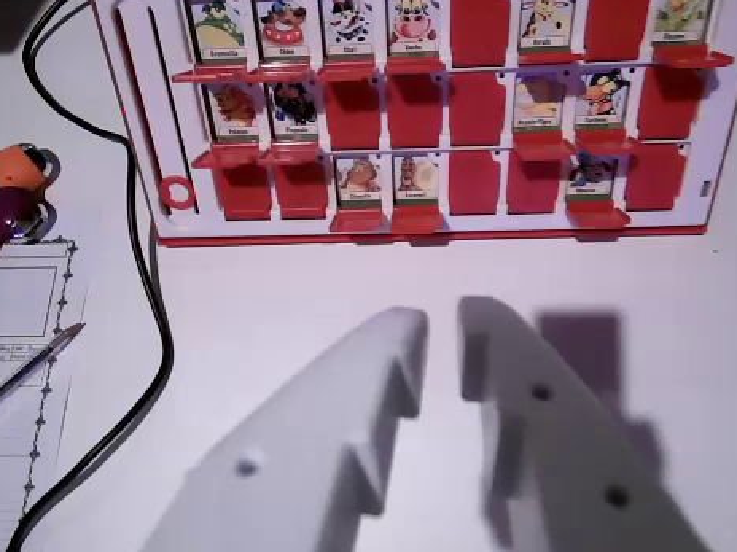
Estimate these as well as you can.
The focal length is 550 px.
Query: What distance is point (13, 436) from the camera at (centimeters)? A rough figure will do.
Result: 31 cm
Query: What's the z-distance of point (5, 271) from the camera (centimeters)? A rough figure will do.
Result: 34 cm
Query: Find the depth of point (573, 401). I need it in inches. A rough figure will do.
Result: 4 in
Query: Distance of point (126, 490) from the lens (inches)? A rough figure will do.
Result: 12 in
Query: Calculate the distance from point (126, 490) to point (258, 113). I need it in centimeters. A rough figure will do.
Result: 20 cm
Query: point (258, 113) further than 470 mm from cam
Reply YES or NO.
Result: NO
